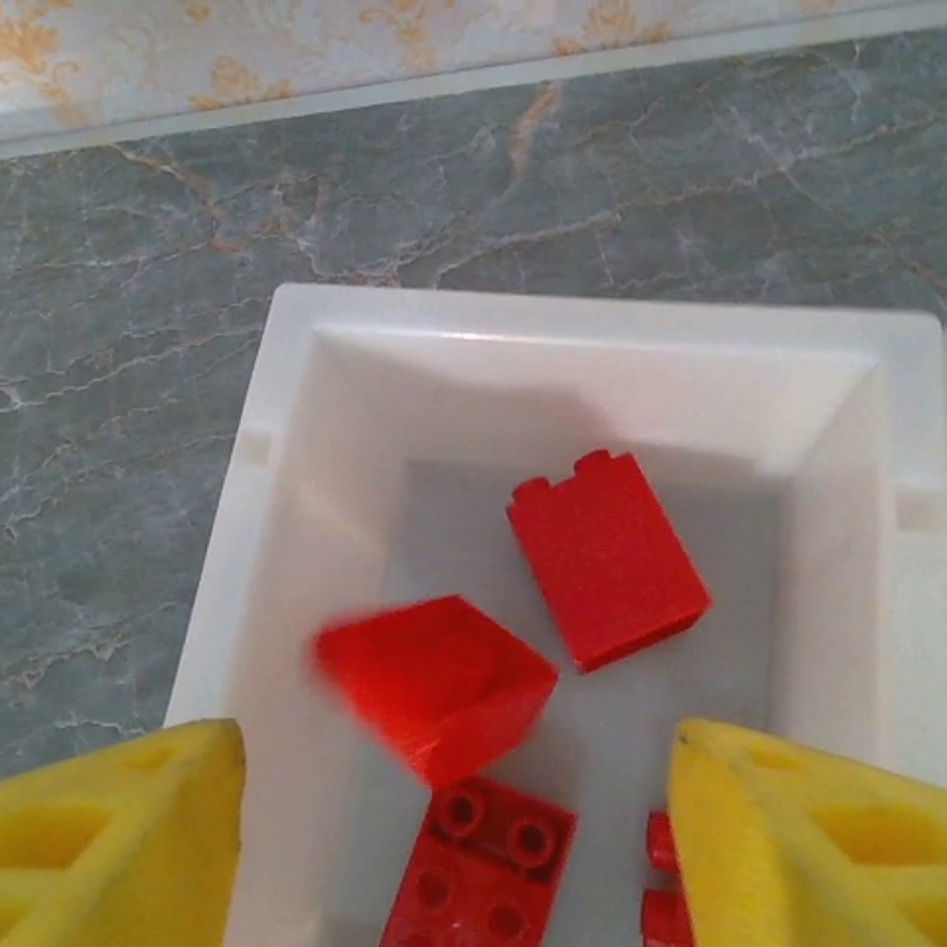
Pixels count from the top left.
1. If the robot grabbed at the view's centre and missed the containers located at (259,494), on which side of the containers located at (259,494) did that attempt land, right or left?
right
2. Splitting the image down the middle and listing items per half, on which half's list, right or left, does the containers located at (259,494) appear?
left
